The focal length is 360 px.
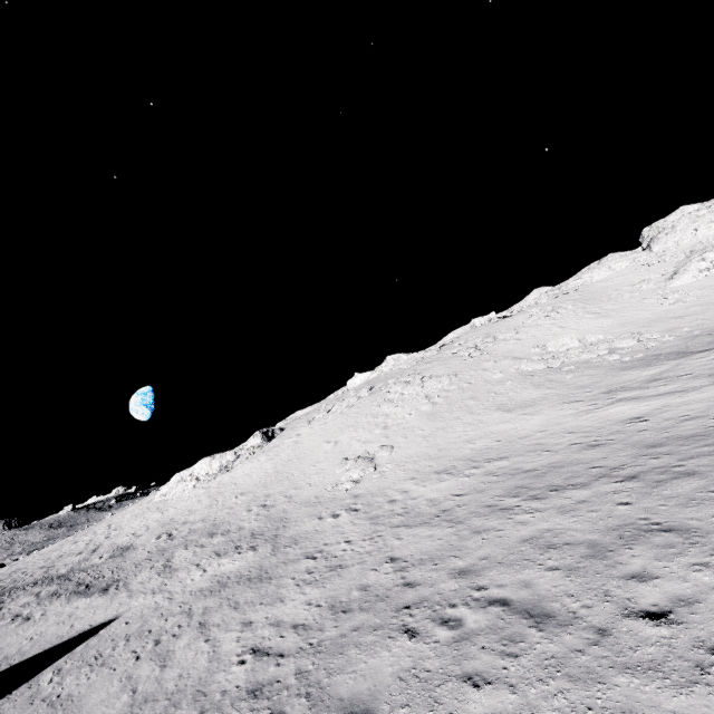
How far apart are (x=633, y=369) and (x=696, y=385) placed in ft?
21.1

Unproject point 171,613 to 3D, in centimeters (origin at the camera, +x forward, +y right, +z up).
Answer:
(1517, -789, -1088)

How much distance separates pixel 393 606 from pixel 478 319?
54.7 meters

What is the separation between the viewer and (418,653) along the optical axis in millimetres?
7984

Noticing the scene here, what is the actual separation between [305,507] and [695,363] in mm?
24037

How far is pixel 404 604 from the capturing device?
998 cm

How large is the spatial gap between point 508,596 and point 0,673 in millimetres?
20209

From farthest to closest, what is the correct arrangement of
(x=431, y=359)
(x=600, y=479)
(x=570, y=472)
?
1. (x=431, y=359)
2. (x=570, y=472)
3. (x=600, y=479)

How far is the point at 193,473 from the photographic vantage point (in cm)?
3834

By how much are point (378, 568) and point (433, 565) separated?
2167 millimetres

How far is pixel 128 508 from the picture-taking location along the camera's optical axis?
155ft

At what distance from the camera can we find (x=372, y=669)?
8.05 metres

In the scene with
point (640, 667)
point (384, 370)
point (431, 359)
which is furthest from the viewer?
point (384, 370)

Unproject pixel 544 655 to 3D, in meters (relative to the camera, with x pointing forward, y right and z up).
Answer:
(6.71, 3.53, -5.61)

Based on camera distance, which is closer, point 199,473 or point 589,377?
point 589,377

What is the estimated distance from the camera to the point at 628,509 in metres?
10.1

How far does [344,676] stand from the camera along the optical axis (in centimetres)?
820

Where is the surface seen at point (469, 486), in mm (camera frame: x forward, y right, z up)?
(16297, 5118, -5933)

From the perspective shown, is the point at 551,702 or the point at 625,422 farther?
the point at 625,422

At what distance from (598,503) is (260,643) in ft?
36.7

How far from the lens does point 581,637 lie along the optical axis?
6773 mm

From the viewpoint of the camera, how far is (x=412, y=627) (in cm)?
891

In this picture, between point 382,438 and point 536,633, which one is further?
point 382,438
